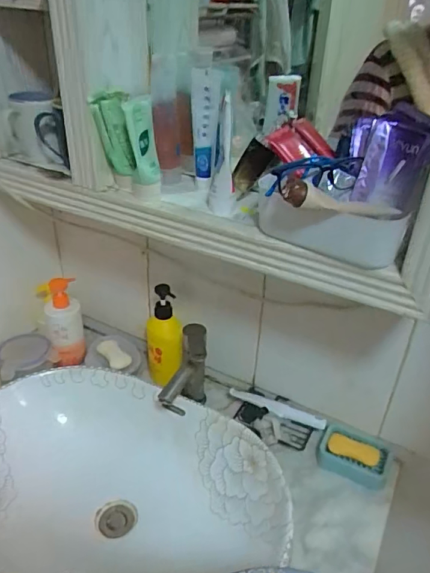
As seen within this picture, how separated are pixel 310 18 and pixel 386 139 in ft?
4.882

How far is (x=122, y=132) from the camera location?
0.656 metres

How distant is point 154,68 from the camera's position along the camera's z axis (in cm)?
62.7

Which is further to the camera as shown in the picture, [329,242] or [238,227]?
[238,227]

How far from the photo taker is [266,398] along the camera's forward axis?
922mm

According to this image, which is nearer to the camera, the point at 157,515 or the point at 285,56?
the point at 157,515

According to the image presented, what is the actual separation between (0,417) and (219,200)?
23.41 inches

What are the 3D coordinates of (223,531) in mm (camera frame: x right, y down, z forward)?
(14, 403, 770)

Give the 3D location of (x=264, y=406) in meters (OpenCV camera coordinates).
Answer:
(0.095, 0.227, 0.886)

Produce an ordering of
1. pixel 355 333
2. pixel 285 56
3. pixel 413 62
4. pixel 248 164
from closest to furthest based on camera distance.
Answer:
1. pixel 248 164
2. pixel 355 333
3. pixel 413 62
4. pixel 285 56

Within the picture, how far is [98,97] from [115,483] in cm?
65.7

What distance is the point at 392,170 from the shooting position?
22.18 inches

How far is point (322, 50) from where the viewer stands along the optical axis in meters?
2.083

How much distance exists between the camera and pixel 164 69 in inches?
25.93

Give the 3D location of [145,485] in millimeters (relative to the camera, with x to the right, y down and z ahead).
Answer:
(-126, 363, 859)

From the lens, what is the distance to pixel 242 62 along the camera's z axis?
141.0cm

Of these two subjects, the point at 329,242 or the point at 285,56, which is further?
the point at 285,56

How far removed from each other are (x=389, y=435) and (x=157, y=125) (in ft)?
2.151

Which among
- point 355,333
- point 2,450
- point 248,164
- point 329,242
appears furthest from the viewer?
point 2,450

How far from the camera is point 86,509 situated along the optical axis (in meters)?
0.837

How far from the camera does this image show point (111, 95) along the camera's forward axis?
2.085 feet

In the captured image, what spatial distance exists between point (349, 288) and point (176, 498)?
20.45 inches

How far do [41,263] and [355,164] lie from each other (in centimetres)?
54.4
